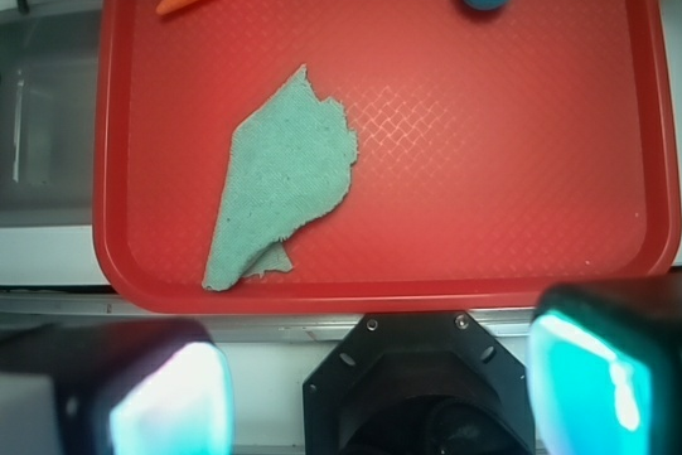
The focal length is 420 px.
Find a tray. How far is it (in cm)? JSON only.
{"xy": [504, 180], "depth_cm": 29.8}
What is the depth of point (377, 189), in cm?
29.7
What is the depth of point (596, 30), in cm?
30.6
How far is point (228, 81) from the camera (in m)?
0.303
